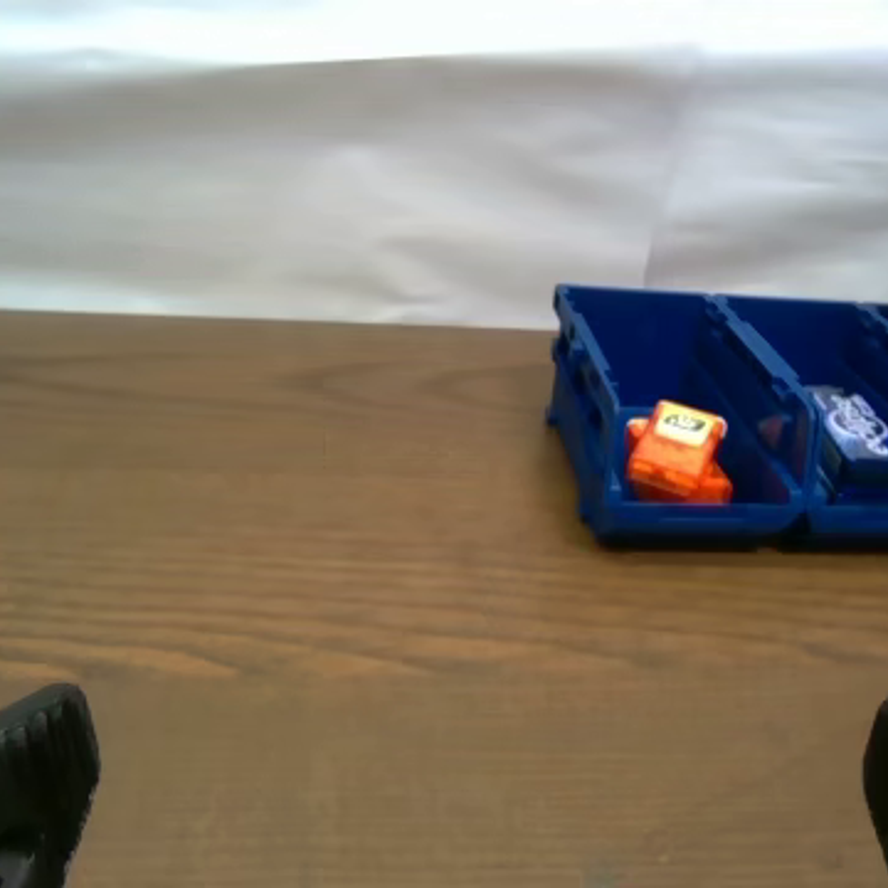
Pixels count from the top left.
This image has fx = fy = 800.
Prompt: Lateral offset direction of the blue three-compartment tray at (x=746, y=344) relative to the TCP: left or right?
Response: Right.

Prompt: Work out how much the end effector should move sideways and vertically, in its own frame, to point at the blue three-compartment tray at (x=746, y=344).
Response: 130 millimeters right; 70 millimeters down.

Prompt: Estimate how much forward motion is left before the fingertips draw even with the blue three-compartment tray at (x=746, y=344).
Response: 349 millimeters.

